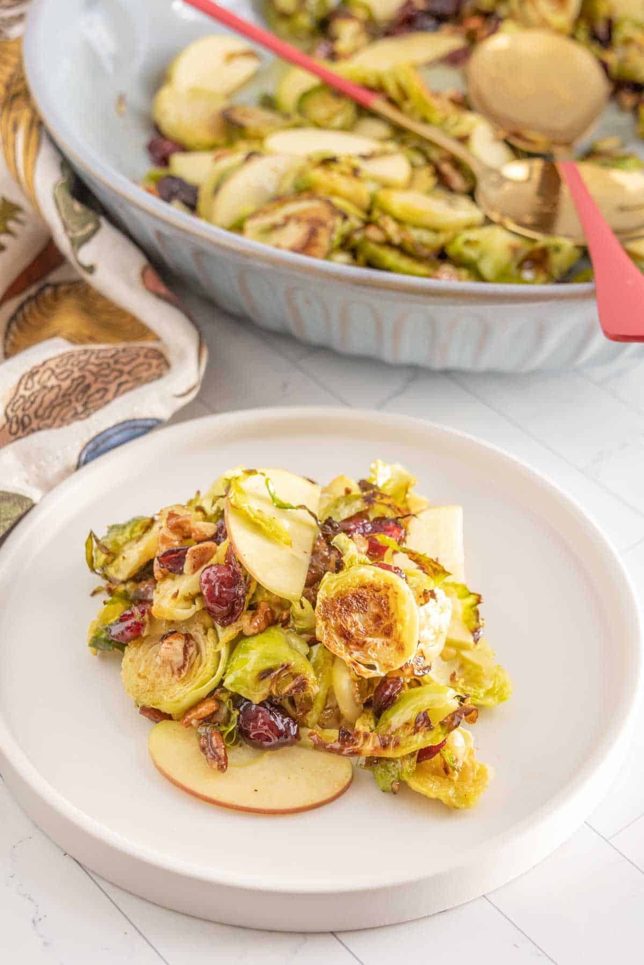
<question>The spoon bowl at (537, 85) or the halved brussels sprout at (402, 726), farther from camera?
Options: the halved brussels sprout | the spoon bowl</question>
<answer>the spoon bowl</answer>
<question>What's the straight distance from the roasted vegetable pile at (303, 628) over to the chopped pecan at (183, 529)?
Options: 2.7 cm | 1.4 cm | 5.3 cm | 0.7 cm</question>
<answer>5.3 cm</answer>
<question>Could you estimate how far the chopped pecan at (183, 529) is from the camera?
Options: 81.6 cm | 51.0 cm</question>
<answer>51.0 cm</answer>
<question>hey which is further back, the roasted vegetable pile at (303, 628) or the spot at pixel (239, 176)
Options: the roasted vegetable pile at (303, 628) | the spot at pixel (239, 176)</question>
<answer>the spot at pixel (239, 176)</answer>
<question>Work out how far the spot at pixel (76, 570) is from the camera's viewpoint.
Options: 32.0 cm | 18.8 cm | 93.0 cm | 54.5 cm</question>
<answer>54.5 cm</answer>
